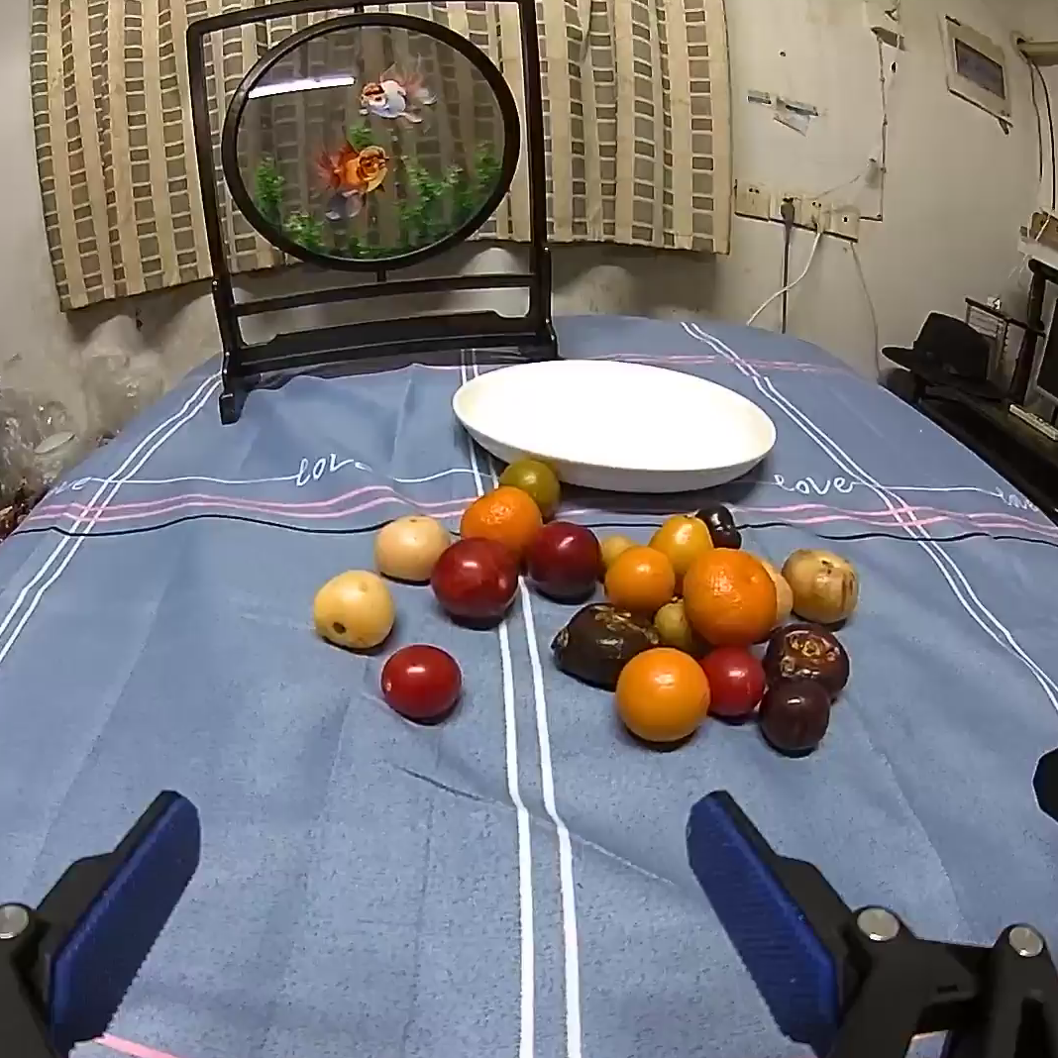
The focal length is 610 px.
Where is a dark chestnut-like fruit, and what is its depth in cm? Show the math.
Pixel: (597, 639)
Edges: (571, 675), (633, 613)
Apparent span = sqrt((633 - 571)**2 + (675 - 613)**2) = 88 px
True span ~ 3.9 cm
Depth = focal length * true span / apparent span = 610 * 3.9 / 88 = 27.0 cm
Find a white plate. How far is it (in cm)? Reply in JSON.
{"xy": [636, 429], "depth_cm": 47.0}
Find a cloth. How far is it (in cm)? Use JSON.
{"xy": [421, 929], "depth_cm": 17.6}
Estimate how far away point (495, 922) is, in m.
0.174
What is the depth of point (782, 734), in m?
0.218
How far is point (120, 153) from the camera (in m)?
0.836
